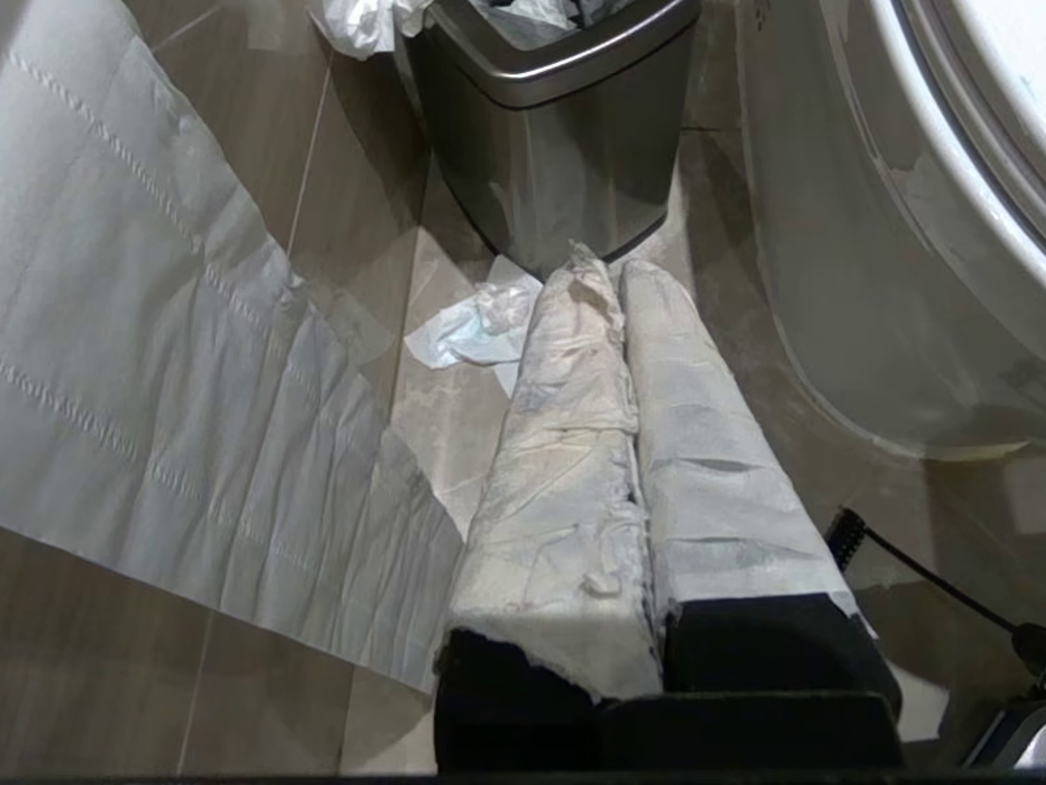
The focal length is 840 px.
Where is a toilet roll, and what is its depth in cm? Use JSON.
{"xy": [12, 335], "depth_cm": 15.0}
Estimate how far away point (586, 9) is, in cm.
67.4
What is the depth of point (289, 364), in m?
0.26
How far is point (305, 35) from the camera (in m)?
0.51
